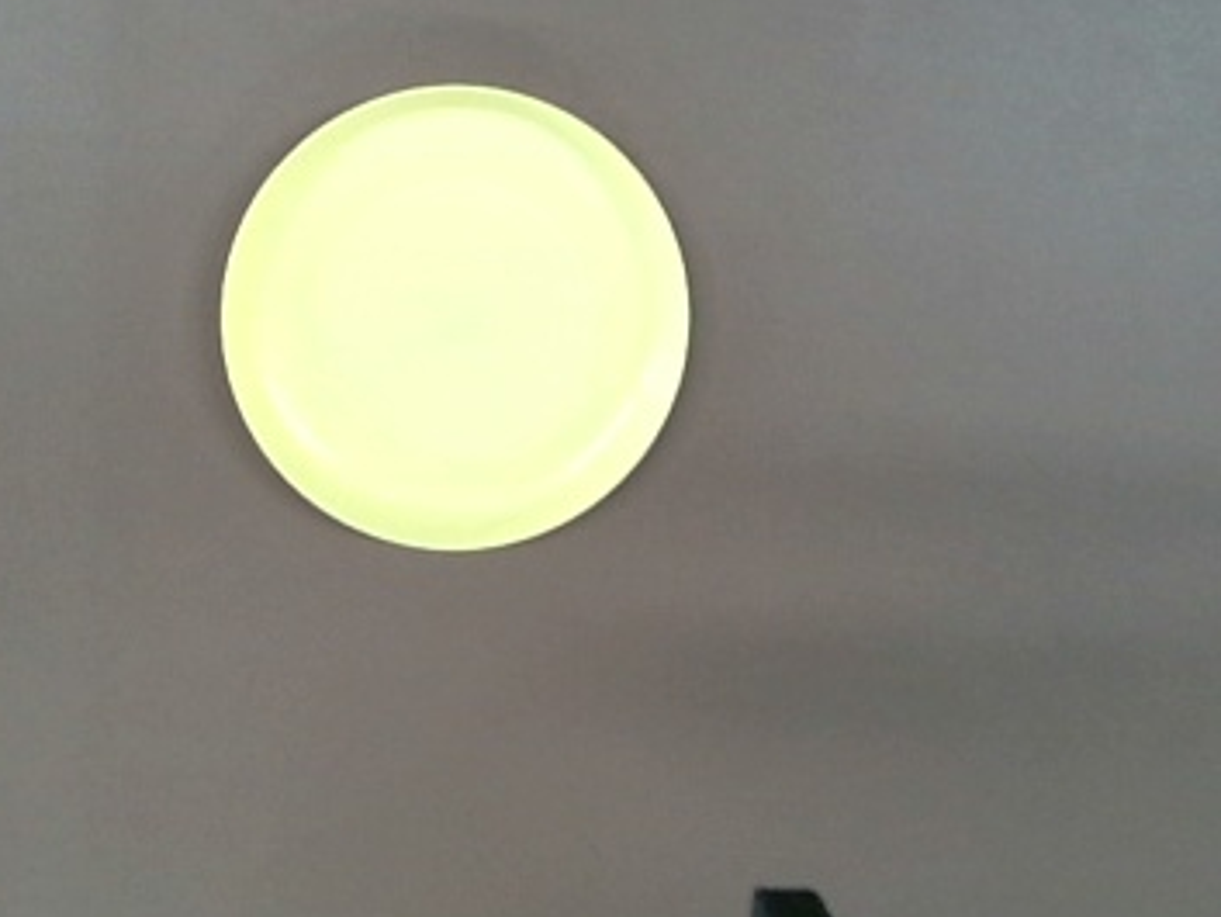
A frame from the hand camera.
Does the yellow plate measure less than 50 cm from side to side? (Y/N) Y
